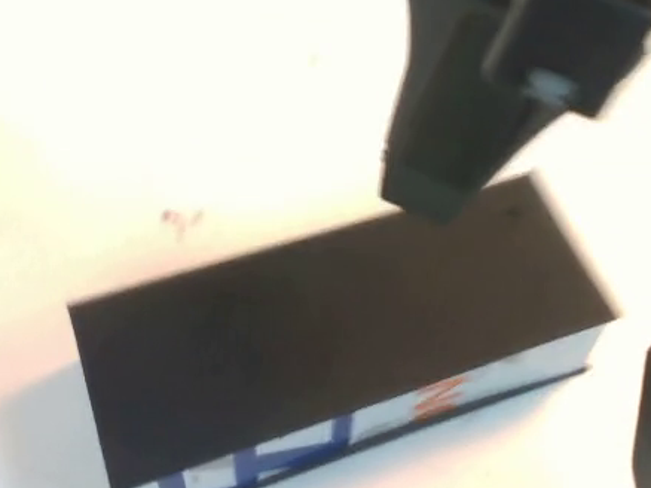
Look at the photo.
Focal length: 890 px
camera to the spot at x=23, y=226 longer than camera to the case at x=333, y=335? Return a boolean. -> true
